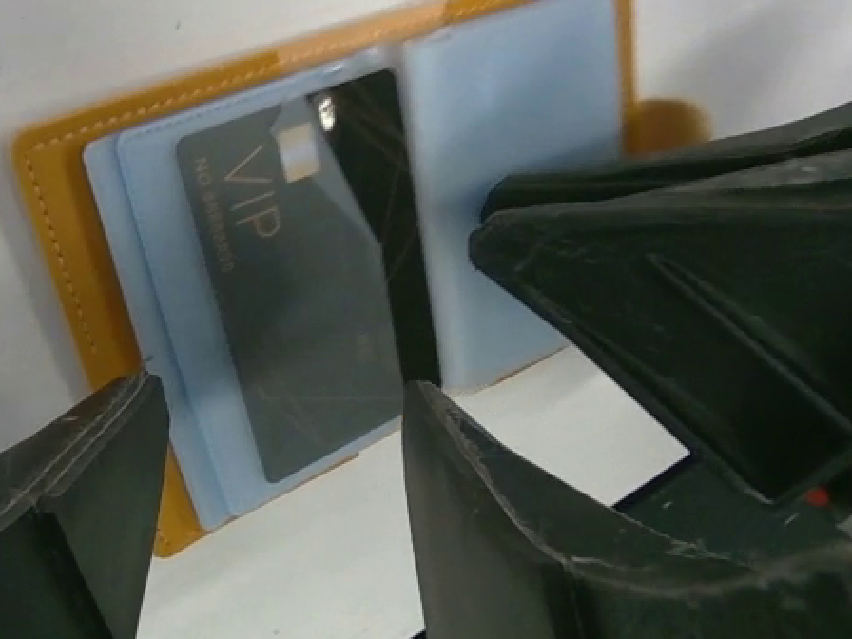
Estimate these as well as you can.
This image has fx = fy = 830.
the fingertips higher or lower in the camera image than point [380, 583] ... higher
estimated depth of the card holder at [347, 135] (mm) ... 182
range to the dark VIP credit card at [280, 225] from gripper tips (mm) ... 46
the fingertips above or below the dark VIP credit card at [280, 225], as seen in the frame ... below
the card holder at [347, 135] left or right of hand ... right
